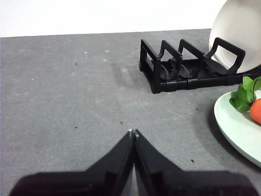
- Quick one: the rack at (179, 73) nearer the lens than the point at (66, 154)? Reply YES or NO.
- NO
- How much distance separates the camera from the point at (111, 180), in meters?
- It's roughly 0.064 meters from the lens.
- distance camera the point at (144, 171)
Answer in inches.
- Depth: 3.3 inches.
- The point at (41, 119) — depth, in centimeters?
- 31.0 centimeters or so.
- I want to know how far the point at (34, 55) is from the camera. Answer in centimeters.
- Around 52.2 centimeters.
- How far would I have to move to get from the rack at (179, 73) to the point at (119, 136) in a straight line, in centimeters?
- 21.7 centimeters or so.
